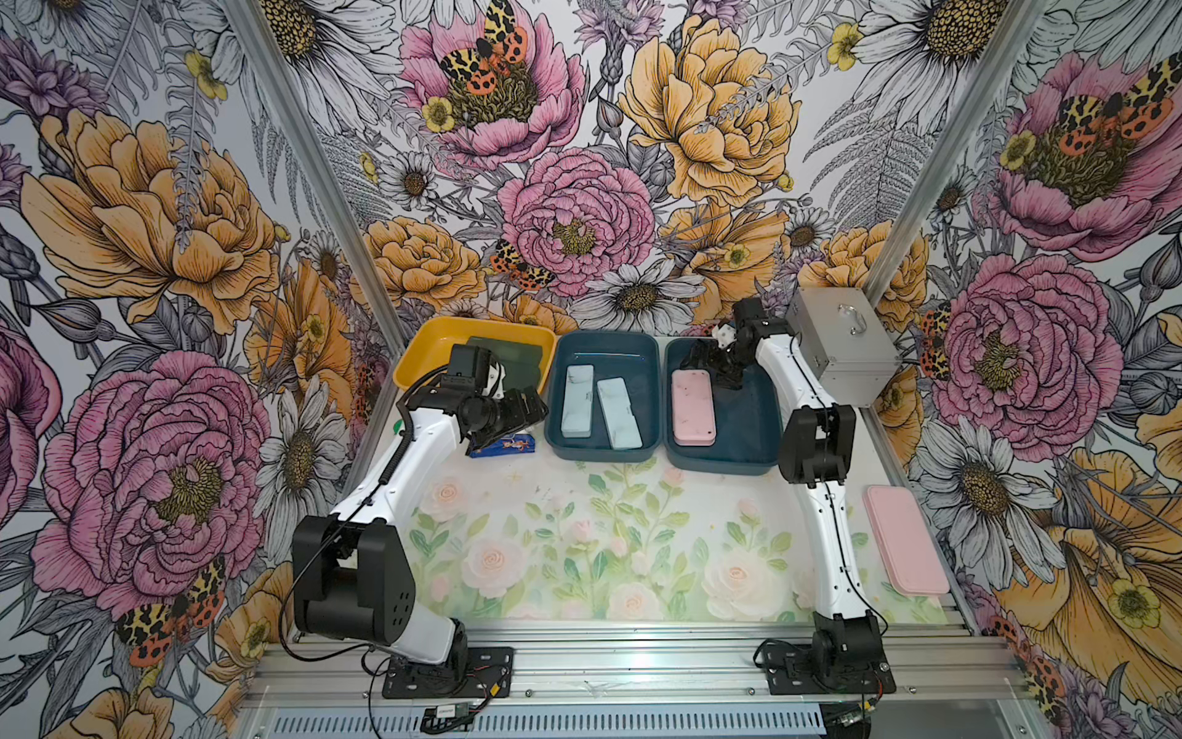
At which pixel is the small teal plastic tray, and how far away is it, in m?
(571, 347), 1.134 m
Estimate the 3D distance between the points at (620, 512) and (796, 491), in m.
0.349
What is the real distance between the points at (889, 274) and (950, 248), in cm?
18.5
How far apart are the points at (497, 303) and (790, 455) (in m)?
0.789
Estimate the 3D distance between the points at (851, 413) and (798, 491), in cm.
14.4
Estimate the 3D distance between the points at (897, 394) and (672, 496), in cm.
58.0
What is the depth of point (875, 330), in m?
1.047
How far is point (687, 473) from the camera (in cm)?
98.1
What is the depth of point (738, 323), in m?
0.956
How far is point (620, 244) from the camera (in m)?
1.055
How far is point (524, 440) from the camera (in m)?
1.023
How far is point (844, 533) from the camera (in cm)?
69.7
